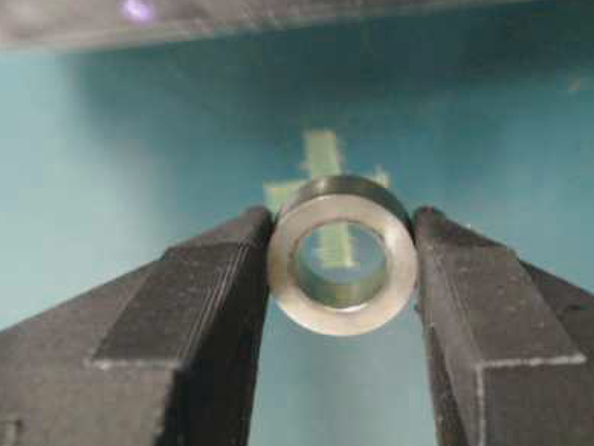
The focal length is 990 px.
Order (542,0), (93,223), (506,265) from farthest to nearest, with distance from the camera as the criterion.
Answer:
(93,223)
(542,0)
(506,265)

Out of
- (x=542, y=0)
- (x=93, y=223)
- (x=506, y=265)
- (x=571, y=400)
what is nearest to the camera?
(x=571, y=400)

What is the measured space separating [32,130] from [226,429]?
82 mm

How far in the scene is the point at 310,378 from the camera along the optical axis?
20.1 cm

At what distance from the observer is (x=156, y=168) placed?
18.5 cm

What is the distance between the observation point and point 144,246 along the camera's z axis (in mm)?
192

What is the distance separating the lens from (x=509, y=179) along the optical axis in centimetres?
18.2

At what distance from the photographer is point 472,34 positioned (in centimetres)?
17.2

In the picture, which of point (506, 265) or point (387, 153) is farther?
point (387, 153)

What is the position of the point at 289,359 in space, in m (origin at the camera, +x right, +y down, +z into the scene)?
(-0.001, 0.027, 0.199)

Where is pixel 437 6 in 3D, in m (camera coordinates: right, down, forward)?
(0.024, -0.037, 0.170)

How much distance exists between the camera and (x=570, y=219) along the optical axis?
7.25 inches

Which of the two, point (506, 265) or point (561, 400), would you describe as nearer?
point (561, 400)

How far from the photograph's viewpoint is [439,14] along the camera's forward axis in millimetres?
171

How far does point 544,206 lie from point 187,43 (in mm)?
72

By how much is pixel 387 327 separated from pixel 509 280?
83 mm

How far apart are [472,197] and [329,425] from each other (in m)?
0.057

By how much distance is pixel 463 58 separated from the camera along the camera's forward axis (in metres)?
0.173

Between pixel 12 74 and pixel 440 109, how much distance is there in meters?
0.077

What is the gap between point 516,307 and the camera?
10.5cm

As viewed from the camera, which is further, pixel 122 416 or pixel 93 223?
pixel 93 223

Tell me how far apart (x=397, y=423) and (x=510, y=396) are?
0.390ft

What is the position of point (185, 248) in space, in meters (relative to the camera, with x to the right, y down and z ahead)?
(-0.014, 0.003, 0.130)
